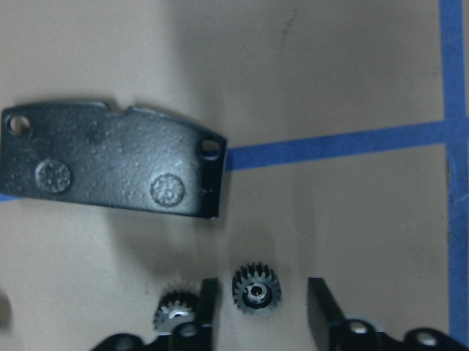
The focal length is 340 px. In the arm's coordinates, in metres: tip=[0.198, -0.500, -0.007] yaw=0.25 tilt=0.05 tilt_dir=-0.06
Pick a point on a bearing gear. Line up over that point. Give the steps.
Bearing gear: pixel (256, 285)
Spot straight below the gripper: (262, 298)
Error right in the picture: about -0.004 m
Error up in the picture: about 0.009 m
Picture right, in the arm's axes = (cos(yaw), sin(yaw)) = (cos(0.25), sin(0.25)) = (0.969, 0.247)
Picture up, in the arm's axes = (-sin(yaw), cos(yaw)) = (-0.247, 0.969)
Move = error right * picture right + error up * picture up = -0.004 * (0.969, 0.247) + 0.009 * (-0.247, 0.969) = (-0.006, 0.008) m
Target = tip + move = (0.198, -0.500) + (-0.006, 0.008) = (0.192, -0.492) m
Length of the move = sqrt((-0.006)^2 + 0.008^2) = 0.010 m
Lined up to begin with (within 0.02 m)? 0.010 < 0.02, so yes
